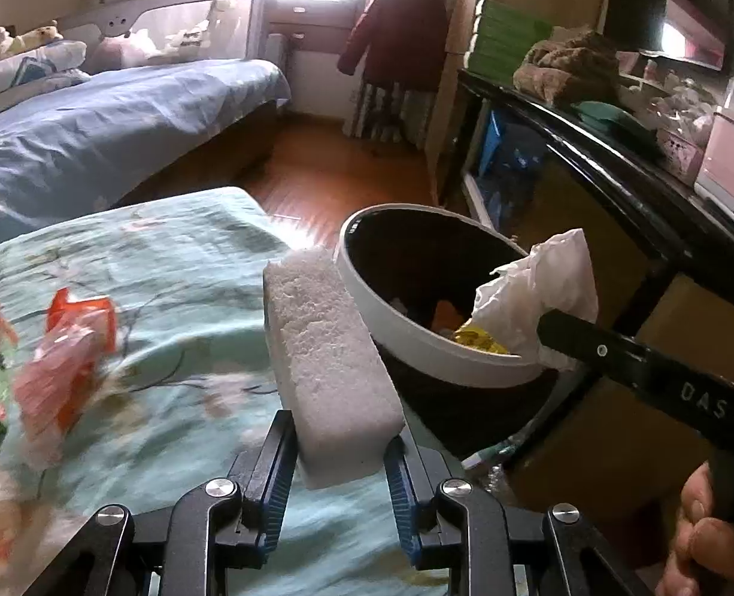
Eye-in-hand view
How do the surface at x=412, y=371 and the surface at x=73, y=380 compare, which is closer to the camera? surface at x=73, y=380
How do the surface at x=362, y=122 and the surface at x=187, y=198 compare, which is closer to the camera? surface at x=187, y=198
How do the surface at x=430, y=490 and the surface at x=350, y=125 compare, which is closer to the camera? surface at x=430, y=490
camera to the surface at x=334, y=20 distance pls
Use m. 1.967
